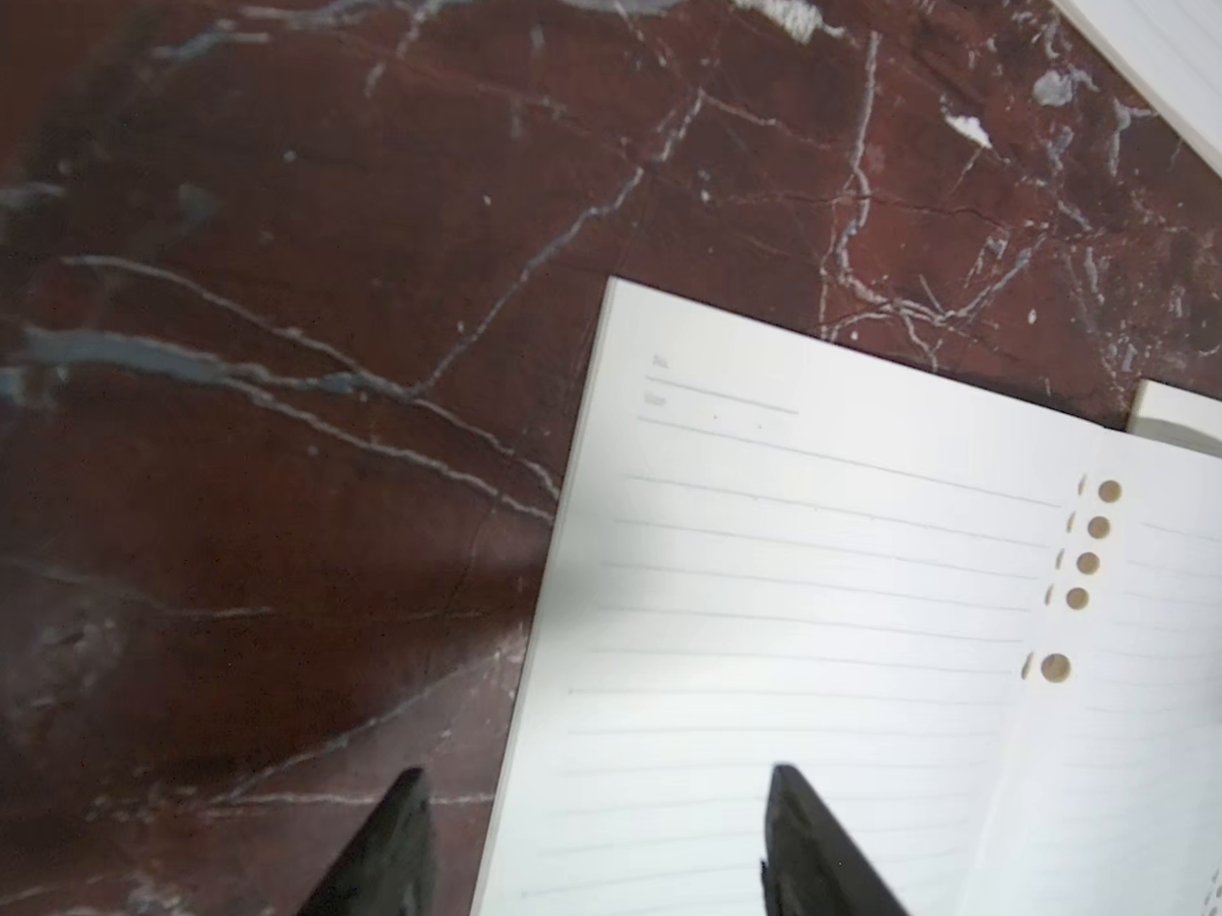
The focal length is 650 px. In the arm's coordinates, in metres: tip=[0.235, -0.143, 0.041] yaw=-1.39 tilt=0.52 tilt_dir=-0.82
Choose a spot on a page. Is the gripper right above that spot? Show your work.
Page: at (814, 522)
Going straight down, the gripper lands at: (531, 688)
Offset right in the picture: about 0.065 m
Offset up in the picture: about 0.021 m
Picture right, in the arm's axes = (cos(yaw), sin(yaw)) = (cos(-1.39), sin(-1.39)) = (0.180, -0.984)
Picture up, in the arm's axes = (-sin(yaw), cos(yaw)) = (0.984, 0.180)
Move = offset right * picture right + offset up * picture up = 0.065 * (0.180, -0.984) + 0.021 * (0.984, 0.180) = (0.032, -0.060) m
New position = tip + move = (0.235, -0.143) + (0.032, -0.060) = (0.267, -0.203) m
Length of the move = sqrt(0.032^2 + (-0.060)^2) = 0.068 m
Lined up (within 0.02 m)? 0.068 >= 0.02, so no
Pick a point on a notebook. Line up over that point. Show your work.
Notebook: at (930, 591)
Going straight down, the gripper lands at: (531, 688)
Offset right in the picture: about 0.102 m
Offset up in the picture: about -0.001 m
Picture right, in the arm's axes = (cos(yaw), sin(yaw)) = (cos(-1.39), sin(-1.39)) = (0.180, -0.984)
Picture up, in the arm's axes = (-sin(yaw), cos(yaw)) = (0.984, 0.180)
Move = offset right * picture right + offset up * picture up = 0.102 * (0.180, -0.984) + (-0.001) * (0.984, 0.180) = (0.017, -0.101) m
New position = tip + move = (0.235, -0.143) + (0.017, -0.101) = (0.252, -0.244) m
Length of the move = sqrt(0.017^2 + (-0.101)^2) = 0.102 m
Already lined up (within 0.02 m)? 0.102 >= 0.02, so no
